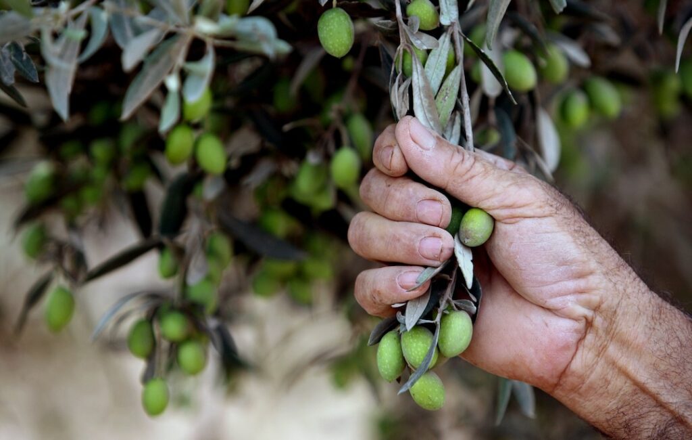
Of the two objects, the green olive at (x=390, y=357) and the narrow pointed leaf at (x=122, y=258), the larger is the narrow pointed leaf.
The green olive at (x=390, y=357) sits 47cm from the camera.
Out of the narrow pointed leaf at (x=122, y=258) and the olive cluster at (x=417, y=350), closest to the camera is the olive cluster.
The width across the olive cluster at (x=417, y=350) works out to 4cm.
